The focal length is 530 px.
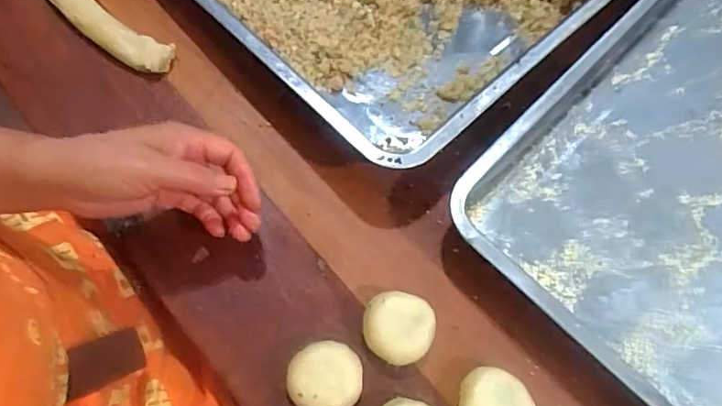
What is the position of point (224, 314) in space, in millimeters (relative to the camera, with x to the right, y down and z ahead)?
(-109, 89, 420)

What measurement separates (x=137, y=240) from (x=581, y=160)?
15.27 inches

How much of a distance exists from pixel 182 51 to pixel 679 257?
0.474 metres

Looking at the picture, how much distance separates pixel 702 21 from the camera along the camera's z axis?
1.737ft

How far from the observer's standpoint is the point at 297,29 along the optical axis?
478 millimetres

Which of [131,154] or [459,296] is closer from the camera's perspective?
[131,154]

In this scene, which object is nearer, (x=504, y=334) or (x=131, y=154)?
(x=131, y=154)

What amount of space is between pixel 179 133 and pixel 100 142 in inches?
1.99

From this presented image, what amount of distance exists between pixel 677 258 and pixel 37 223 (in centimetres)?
54.5

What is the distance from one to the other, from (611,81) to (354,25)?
24.6 centimetres

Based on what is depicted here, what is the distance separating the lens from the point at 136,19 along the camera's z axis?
505mm

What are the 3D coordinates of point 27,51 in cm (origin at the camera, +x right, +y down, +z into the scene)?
(-31.8, -14.4, 48.7)

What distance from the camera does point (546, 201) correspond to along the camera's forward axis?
0.460 m

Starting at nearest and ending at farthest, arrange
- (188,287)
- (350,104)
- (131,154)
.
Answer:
1. (131,154)
2. (188,287)
3. (350,104)

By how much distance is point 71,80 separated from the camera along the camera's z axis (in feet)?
1.585

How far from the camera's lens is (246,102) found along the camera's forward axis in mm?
487

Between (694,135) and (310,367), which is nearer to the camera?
(310,367)

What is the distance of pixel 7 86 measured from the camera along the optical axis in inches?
19.19

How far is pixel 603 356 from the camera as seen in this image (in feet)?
1.237

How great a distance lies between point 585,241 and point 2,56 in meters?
0.559

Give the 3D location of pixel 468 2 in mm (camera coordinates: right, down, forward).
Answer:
(107, -200, 524)

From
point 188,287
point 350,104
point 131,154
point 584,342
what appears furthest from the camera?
point 350,104

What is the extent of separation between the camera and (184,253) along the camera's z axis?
0.431 meters
